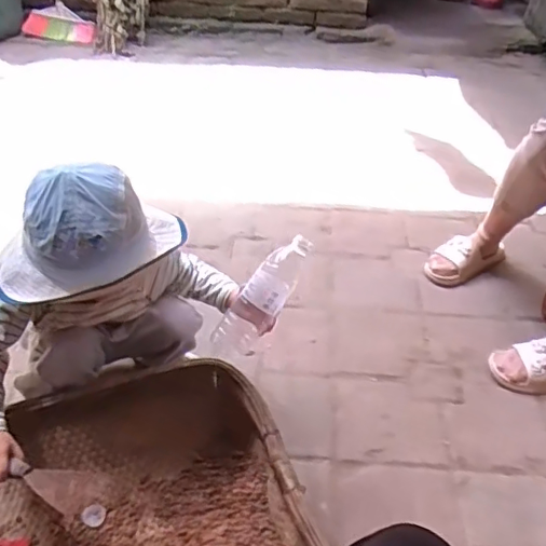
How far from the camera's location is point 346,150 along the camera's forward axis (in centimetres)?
222.4

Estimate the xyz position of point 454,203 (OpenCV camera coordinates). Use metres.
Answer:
(0.588, -0.225, 1.965)

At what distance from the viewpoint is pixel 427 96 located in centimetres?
250.6

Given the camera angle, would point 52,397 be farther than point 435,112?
No

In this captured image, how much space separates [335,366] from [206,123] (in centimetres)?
135.0

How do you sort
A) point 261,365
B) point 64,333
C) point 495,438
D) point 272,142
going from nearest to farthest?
point 64,333
point 495,438
point 261,365
point 272,142

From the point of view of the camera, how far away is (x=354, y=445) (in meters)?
1.116

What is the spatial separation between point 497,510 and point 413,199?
47.04 inches

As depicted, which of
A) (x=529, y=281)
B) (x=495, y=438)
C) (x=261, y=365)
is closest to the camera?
(x=495, y=438)

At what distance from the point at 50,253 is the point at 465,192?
5.100 ft

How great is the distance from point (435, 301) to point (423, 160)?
0.823 metres

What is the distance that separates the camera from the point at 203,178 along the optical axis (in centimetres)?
205.0

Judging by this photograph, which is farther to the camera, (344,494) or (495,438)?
(495,438)

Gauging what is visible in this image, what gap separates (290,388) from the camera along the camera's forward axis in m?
1.216

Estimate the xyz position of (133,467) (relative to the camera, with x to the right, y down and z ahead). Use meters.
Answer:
(-0.230, 0.321, 1.007)

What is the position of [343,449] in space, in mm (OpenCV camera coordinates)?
(129, 321, 1104)

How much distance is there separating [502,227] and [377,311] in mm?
372

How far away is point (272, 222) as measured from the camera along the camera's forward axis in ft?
5.705

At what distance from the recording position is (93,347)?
3.278 ft

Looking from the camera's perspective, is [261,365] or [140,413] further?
[261,365]

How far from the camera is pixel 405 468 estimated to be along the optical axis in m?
1.069

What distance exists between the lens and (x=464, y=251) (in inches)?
59.78

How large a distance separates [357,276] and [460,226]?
42.9 centimetres
